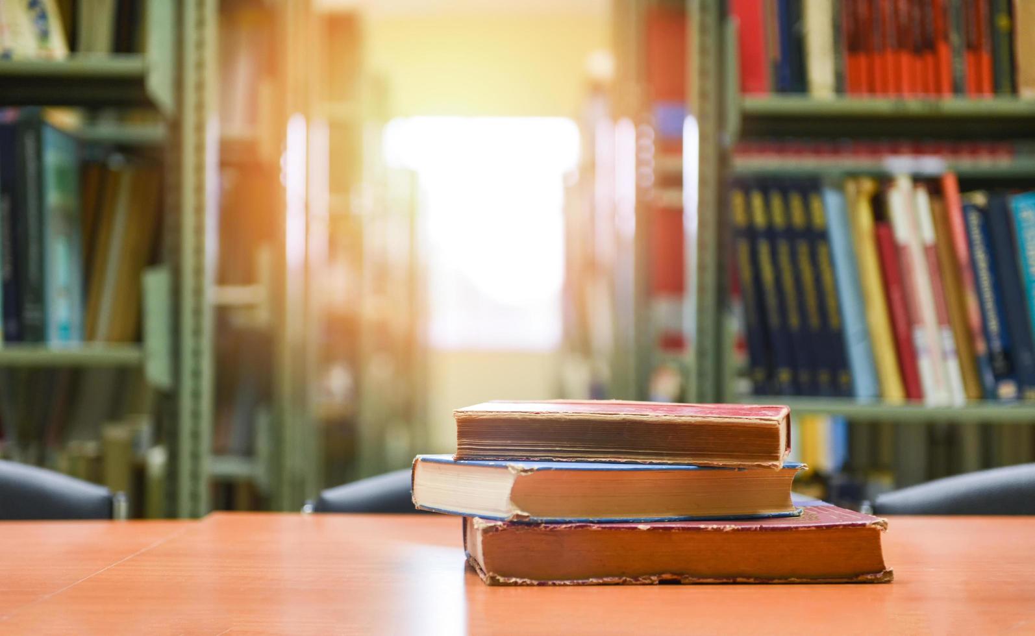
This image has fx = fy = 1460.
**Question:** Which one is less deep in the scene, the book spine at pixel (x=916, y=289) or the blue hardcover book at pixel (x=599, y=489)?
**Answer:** The blue hardcover book

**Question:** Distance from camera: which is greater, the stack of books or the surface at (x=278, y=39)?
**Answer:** The surface at (x=278, y=39)

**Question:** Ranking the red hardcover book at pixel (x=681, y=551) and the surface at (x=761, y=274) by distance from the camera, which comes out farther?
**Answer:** The surface at (x=761, y=274)

